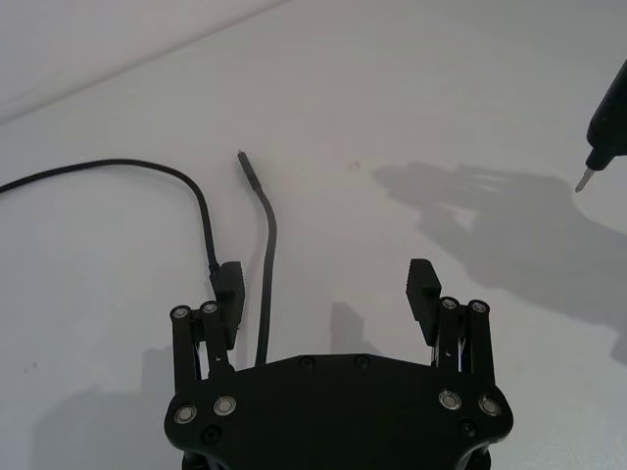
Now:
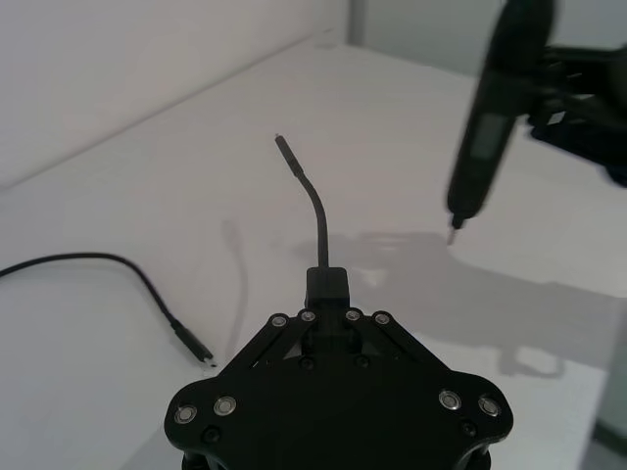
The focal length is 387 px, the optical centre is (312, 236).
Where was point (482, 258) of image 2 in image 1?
[614, 215]
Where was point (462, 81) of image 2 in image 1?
out of view
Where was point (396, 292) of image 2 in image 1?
[490, 238]
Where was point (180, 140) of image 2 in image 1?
[269, 49]
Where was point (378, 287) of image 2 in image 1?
[469, 230]
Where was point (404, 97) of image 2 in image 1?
[539, 12]
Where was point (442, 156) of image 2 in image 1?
[579, 85]
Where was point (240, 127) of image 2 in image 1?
[335, 39]
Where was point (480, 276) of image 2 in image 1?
[607, 236]
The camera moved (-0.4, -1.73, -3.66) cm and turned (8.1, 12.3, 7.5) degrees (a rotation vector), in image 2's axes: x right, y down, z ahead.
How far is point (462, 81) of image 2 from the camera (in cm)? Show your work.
Same point in image 1: out of view, so can't triangulate
Estimated depth ≈ 62.8 cm
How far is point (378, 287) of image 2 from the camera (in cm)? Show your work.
Same point in image 1: (469, 230)
Lens distortion: small
With the camera's turn undone = (469, 230) rotated by (-8.1, -12.3, -7.5) degrees = (381, 270)
Parallax in y = 270 − 287 = -17 px
Pixels from centre = 270 − 236 = 34 px
Depth = (focal length × move down − pixels from centre × move ahead) ÷ parallax = (387 × (-1.73) − 34 × (-3.66)) ÷ (-17) = (-669.51 − (-124.44)) ÷ (-17) = -545.07 ÷ (-17) = 32.1 cm
